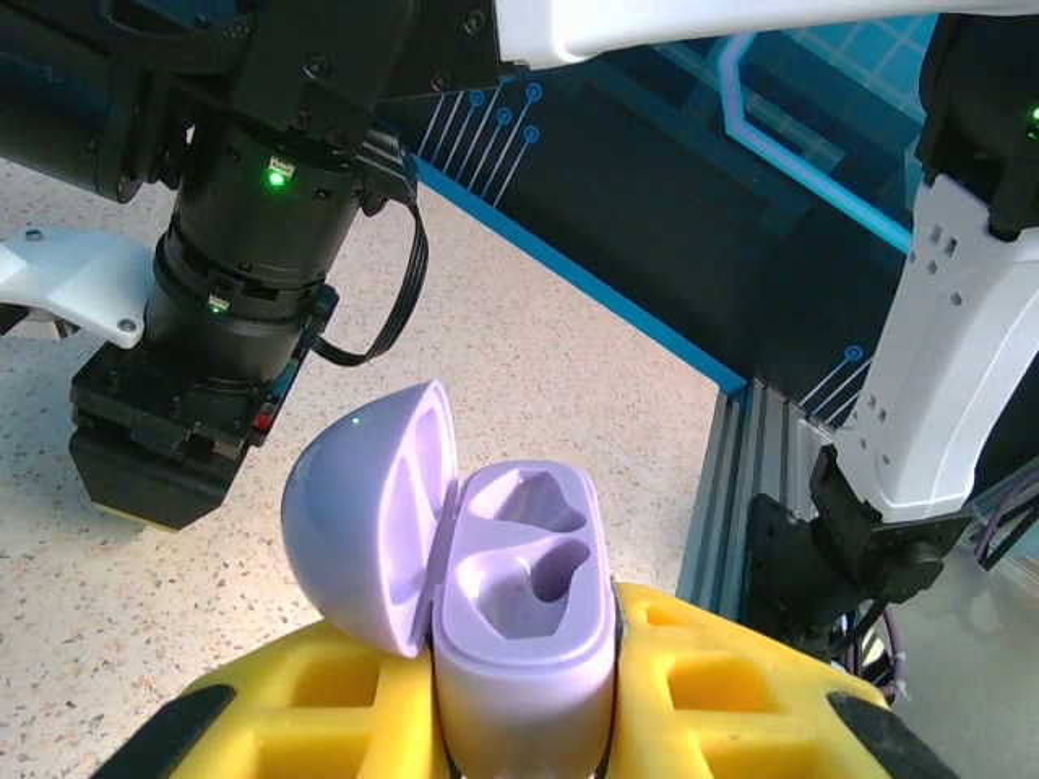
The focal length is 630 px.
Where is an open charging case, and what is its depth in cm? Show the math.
Location: (520, 601)
Endpoints: (341, 420), (610, 718)
Size in the image = sqrt((610 - 341)^2 + (718 - 420)^2) = 401 px
Actual size ≈ 4.6 cm
Depth = focal length * actual size / size in the image = 630 * 4.6 / 401 = 7.2 cm
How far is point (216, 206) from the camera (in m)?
0.198
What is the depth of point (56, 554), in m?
0.276
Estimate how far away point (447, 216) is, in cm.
66.6
